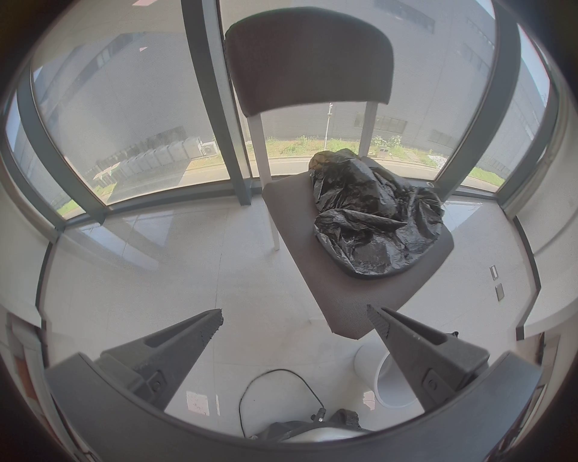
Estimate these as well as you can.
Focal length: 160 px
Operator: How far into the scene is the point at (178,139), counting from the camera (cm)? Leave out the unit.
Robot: 62.9
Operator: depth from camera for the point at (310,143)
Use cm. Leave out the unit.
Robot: 74.7
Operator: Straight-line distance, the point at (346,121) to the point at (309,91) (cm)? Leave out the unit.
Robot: 56.8
